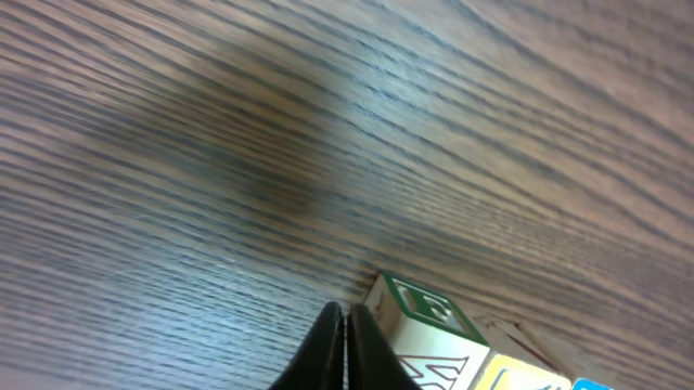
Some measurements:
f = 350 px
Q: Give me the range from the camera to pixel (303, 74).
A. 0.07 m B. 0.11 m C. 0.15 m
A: B
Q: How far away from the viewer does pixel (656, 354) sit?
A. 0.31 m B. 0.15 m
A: B
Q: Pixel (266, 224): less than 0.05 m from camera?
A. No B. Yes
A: A
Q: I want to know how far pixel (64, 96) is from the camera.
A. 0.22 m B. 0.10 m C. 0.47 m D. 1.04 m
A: B
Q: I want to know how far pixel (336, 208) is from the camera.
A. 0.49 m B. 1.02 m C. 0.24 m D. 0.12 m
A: D
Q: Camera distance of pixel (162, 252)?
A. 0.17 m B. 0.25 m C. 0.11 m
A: C
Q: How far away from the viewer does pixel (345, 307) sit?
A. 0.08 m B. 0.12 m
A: B
